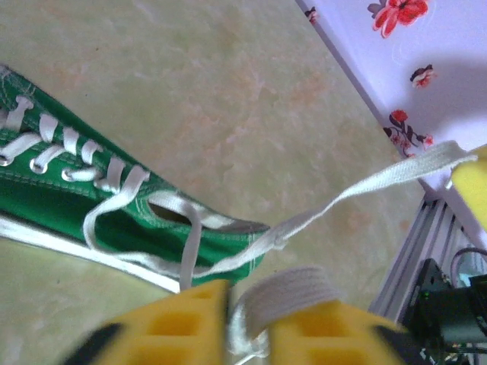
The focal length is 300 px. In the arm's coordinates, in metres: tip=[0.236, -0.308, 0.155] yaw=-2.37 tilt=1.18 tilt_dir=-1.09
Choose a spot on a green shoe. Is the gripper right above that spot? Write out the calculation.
Green shoe: pixel (78, 198)
Going straight down, the gripper lands at: (246, 275)
Gap right in the image ~ -0.050 m
Gap up in the image ~ 0.064 m
Image right, in the arm's axes = (cos(yaw), sin(yaw)) = (cos(-2.37), sin(-2.37)) = (-0.717, -0.697)
Image up, in the arm's axes = (-sin(yaw), cos(yaw)) = (0.697, -0.717)
Move = gap right * image right + gap up * image up = -0.050 * (-0.717, -0.697) + 0.064 * (0.697, -0.717) = (0.080, -0.011) m
New position = tip + move = (0.236, -0.308) + (0.080, -0.011) = (0.316, -0.319) m
Length of the move = sqrt(0.080**2 + (-0.011)**2) = 0.081 m
Lined up (within 0.02 m)? 0.081 >= 0.02, so no
